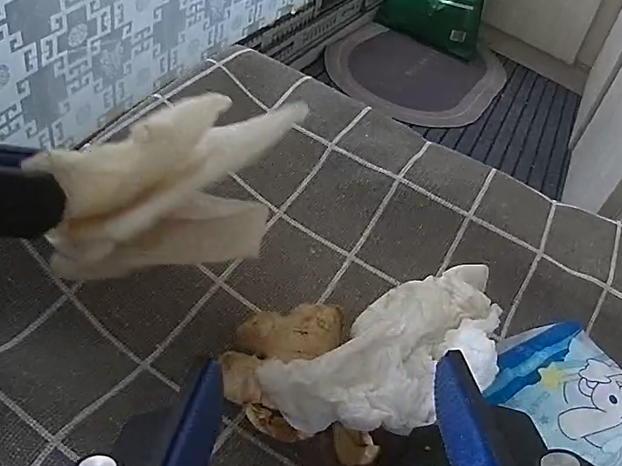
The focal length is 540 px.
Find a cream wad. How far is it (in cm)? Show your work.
Location: (164, 186)
Edge pixels: (161, 108), (184, 266)
Size in pixels = √((184 - 161)² + (266 - 108)²) = 160 px
Real size ≈ 4.1 cm
Distance = focal length · real size / size in pixels = 540 · 4.1 / 160 = 13.8 cm
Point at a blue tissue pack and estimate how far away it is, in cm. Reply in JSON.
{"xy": [592, 405], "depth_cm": 13.7}
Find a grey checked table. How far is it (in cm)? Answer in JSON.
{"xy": [120, 335], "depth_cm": 15.3}
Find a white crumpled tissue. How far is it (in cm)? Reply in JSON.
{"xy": [391, 361], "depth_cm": 13.4}
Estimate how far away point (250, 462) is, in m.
0.137
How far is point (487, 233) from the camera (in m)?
0.208
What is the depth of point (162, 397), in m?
0.143
